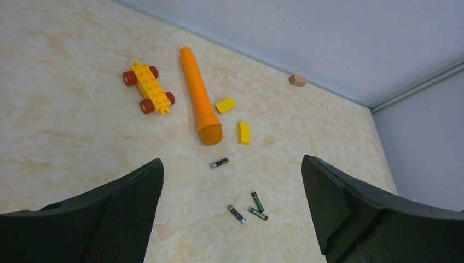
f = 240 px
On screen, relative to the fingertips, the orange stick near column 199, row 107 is higher.
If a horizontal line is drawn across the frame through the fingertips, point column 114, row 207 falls below it.
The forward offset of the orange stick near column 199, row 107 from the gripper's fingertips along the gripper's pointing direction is 265 millimetres.
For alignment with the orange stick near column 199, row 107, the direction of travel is left.
